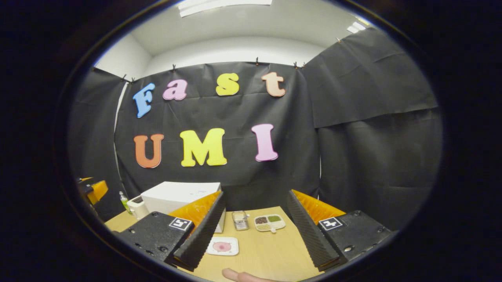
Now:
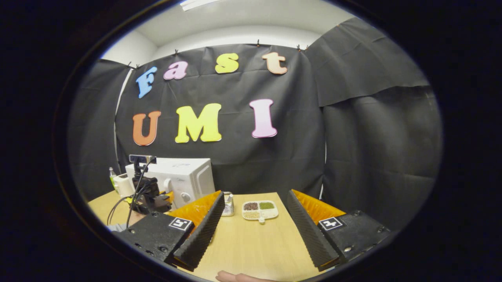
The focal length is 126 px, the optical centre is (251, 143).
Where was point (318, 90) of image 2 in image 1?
[313, 111]
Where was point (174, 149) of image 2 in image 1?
[181, 173]
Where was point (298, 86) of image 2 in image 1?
[295, 108]
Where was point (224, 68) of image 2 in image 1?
[225, 90]
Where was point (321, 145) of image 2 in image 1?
[316, 163]
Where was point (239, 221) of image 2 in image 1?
[254, 233]
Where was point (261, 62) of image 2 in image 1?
[260, 84]
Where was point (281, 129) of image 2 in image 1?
[281, 152]
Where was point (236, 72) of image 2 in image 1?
[237, 94]
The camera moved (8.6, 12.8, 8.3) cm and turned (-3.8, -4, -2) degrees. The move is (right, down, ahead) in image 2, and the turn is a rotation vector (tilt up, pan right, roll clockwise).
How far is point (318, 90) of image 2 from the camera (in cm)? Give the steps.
Same point in image 1: (313, 111)
Lens distortion: too large to triangulate
Depth by eye ~ 83.1 cm
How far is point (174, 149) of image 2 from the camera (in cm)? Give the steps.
Same point in image 1: (181, 173)
Lens distortion: too large to triangulate
Depth by eye ~ 81.6 cm
